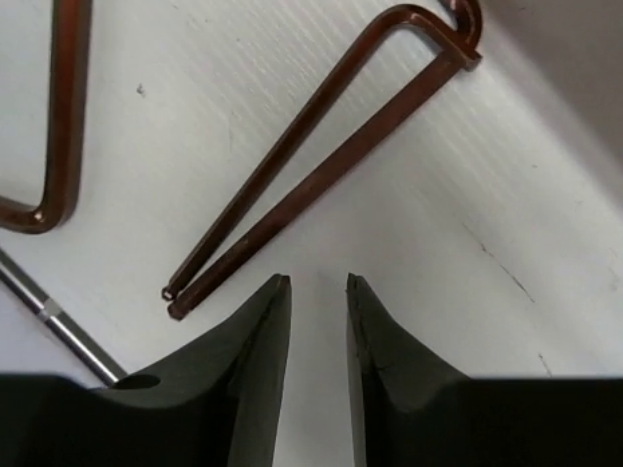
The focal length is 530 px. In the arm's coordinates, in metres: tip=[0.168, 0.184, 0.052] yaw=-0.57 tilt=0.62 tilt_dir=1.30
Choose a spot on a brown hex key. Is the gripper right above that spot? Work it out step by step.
Brown hex key: at (460, 42)
Spot straight below the gripper: (346, 242)
Gap right in the picture ≈ 0.035 m
Gap up in the picture ≈ 0.068 m
Picture right, in the arm's axes = (cos(yaw), sin(yaw)) = (cos(-0.57), sin(-0.57)) = (0.842, -0.540)
Picture up, in the arm's axes = (-sin(yaw), cos(yaw)) = (0.540, 0.842)
Move = gap right × picture right + gap up × picture up = 0.035 × (0.842, -0.540) + 0.068 × (0.540, 0.842) = (0.066, 0.038) m
New position = tip + move = (0.168, 0.184) + (0.066, 0.038) = (0.234, 0.222) m
Distance to move = √(0.066² + 0.038²) = 0.076 m
Lined up (within 0.02 m)? 0.076 ≥ 0.02, so no
